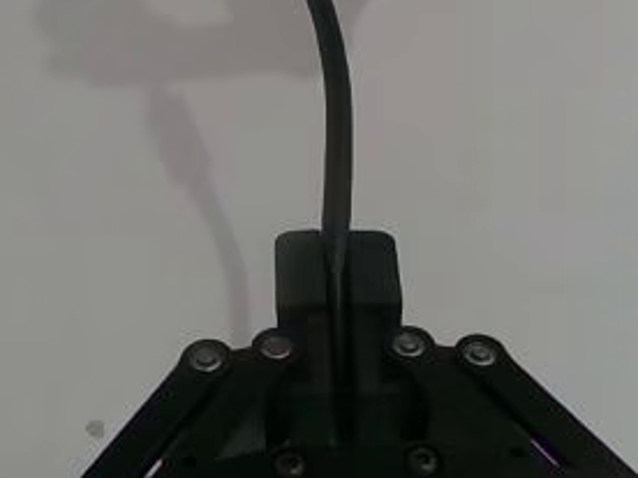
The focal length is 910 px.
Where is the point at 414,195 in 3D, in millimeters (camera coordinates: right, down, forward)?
(28, -13, 264)

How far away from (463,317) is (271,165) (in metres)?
0.072

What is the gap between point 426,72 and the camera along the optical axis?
0.279m

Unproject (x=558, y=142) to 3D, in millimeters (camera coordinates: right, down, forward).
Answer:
(70, -29, 268)

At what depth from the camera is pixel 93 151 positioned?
0.276 meters

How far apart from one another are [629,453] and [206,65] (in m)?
0.166

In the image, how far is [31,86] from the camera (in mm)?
286

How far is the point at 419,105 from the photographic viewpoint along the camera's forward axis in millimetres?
275

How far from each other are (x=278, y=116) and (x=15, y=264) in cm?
8.9

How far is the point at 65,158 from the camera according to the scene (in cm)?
27.5

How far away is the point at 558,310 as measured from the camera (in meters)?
0.250

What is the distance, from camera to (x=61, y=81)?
0.286 m

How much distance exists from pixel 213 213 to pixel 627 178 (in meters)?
0.120

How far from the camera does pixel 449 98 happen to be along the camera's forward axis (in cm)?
27.5

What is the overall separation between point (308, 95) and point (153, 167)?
0.170ft

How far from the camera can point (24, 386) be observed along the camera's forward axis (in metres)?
0.248

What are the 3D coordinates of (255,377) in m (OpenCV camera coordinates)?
(-0.010, 0.023, 0.150)

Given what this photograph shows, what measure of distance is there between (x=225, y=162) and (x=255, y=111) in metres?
0.019
